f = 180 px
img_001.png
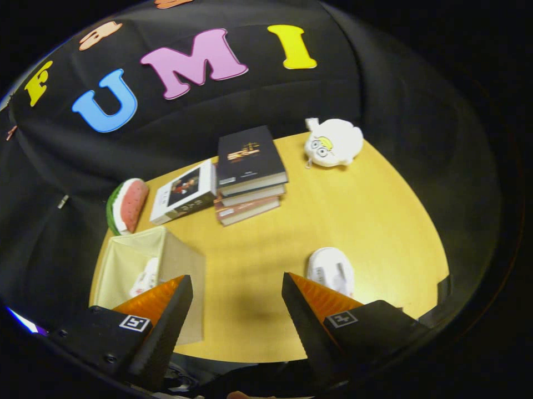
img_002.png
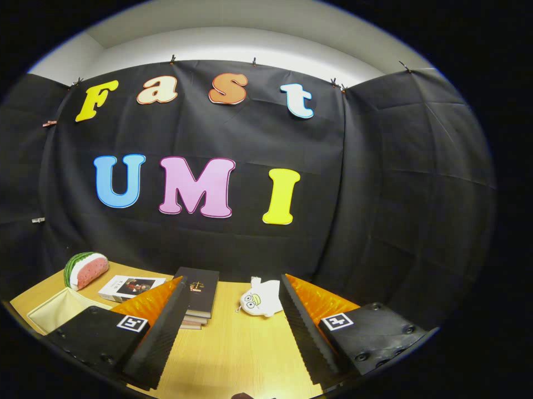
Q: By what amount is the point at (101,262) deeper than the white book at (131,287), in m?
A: 0.07 m
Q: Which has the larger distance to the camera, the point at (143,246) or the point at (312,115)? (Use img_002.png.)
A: the point at (312,115)
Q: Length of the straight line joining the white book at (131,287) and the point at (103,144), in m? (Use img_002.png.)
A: 0.83 m
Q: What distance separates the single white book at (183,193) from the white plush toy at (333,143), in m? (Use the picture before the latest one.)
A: 0.46 m
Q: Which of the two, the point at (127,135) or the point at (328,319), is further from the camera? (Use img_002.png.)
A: the point at (127,135)
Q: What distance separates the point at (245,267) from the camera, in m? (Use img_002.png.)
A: 0.88 m
